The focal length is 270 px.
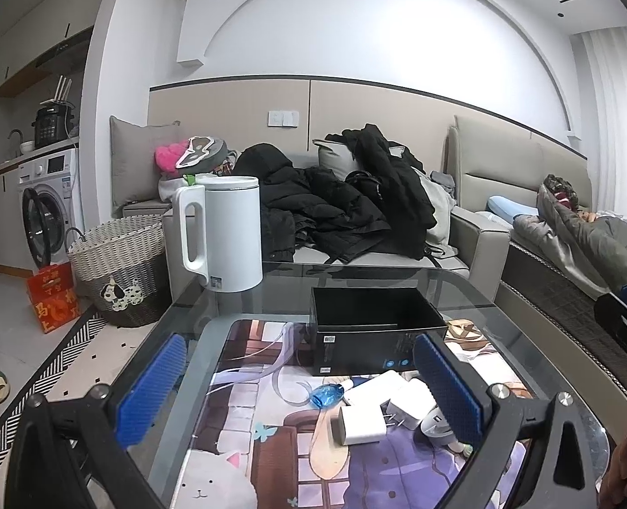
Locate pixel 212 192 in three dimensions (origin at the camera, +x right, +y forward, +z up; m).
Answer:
(-0.181, 0.461, 0.111)

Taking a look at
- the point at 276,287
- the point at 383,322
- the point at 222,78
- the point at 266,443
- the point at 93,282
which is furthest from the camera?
the point at 222,78

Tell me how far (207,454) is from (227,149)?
5.023 ft

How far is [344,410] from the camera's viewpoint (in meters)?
0.244

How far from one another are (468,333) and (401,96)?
1471mm

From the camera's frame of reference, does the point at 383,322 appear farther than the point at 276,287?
No

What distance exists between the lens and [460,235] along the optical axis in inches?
40.96

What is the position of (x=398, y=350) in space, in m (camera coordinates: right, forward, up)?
(0.108, 0.317, -0.120)

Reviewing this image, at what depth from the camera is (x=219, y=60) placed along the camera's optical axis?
4.185 ft

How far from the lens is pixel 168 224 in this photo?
0.811 meters

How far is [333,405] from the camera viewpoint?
0.911 feet

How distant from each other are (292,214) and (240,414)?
0.877m

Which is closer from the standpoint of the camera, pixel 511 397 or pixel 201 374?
pixel 511 397

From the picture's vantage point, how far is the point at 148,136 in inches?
44.77

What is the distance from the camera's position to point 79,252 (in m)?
0.777

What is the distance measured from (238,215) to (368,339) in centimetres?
32.5

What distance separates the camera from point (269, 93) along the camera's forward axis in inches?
53.13

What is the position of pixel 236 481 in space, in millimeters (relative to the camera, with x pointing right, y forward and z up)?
(-66, 174, -205)

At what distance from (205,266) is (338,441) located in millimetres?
399

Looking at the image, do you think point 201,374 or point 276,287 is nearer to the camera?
point 201,374

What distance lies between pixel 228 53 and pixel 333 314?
1649mm

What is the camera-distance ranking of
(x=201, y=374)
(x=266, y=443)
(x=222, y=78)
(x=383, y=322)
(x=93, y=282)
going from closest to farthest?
(x=266, y=443), (x=201, y=374), (x=383, y=322), (x=93, y=282), (x=222, y=78)

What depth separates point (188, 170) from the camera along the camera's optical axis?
1.160 meters
